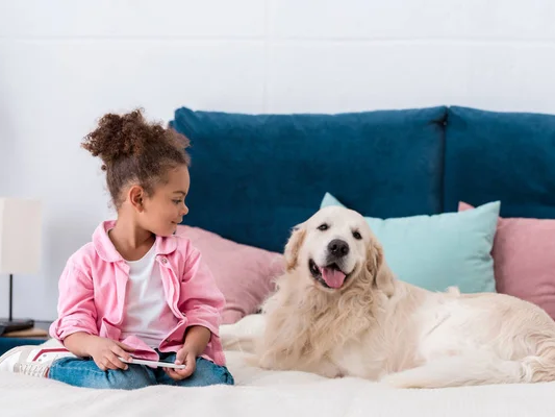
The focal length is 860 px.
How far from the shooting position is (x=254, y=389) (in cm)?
176

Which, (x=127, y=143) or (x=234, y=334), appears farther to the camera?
(x=234, y=334)

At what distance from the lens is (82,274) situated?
2186 millimetres

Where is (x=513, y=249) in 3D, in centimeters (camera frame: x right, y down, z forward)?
(83, 14, 301)

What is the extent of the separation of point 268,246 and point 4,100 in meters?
1.53

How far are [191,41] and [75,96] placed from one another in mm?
593

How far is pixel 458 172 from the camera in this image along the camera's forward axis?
3302mm

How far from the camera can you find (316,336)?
8.00ft

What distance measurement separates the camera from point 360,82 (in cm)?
369

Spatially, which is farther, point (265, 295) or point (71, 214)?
point (71, 214)

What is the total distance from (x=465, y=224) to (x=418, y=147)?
446 millimetres

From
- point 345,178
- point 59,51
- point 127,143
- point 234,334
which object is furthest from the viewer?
point 59,51

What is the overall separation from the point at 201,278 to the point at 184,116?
1.34 metres

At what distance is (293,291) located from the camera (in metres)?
2.57

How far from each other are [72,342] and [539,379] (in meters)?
1.15

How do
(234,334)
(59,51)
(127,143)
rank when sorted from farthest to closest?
(59,51)
(234,334)
(127,143)

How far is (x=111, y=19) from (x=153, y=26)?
0.20 m

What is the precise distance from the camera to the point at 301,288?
8.36ft

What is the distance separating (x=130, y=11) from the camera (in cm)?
386

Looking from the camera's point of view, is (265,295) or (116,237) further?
(265,295)

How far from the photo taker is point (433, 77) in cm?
364

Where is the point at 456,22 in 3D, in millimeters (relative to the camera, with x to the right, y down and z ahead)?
(757, -785, 3616)

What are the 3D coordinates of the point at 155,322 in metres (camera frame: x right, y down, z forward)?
(-0.31, 0.29, 2.21)
